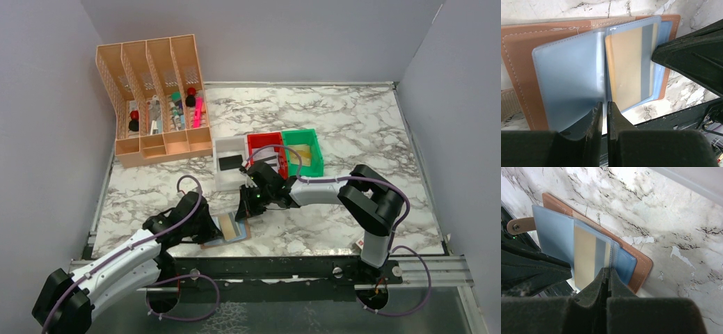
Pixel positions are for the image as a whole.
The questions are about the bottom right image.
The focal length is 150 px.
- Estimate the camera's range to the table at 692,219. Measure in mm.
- ~90 mm
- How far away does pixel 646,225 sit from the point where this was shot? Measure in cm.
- ~11.3 cm
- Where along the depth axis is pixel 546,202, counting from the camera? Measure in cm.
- ~19.2 cm
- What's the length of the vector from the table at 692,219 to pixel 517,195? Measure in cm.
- ~28.0 cm
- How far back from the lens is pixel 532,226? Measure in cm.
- ~19.6 cm
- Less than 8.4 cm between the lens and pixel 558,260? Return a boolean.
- false
